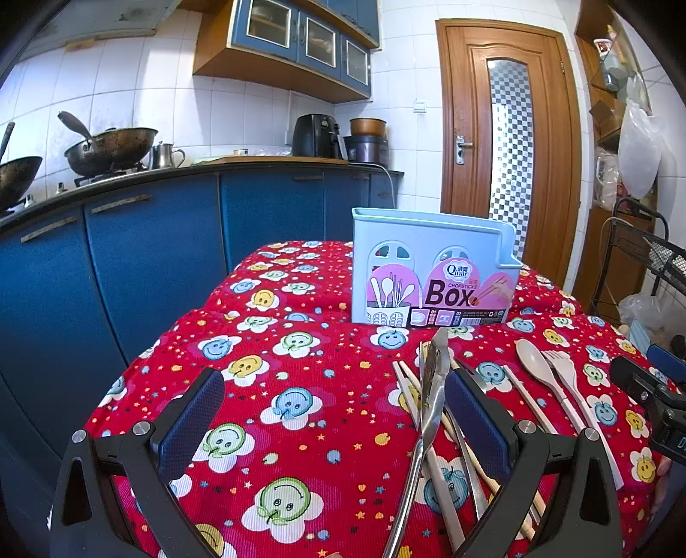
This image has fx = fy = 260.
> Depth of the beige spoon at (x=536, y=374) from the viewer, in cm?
roughly 16.8 centimetres
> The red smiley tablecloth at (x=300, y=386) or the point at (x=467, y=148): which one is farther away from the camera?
the point at (x=467, y=148)
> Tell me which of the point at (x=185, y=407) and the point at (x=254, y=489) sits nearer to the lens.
the point at (x=185, y=407)
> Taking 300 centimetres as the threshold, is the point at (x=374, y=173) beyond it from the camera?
no
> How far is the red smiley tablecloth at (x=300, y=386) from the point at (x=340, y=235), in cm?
roughly 104.5 centimetres
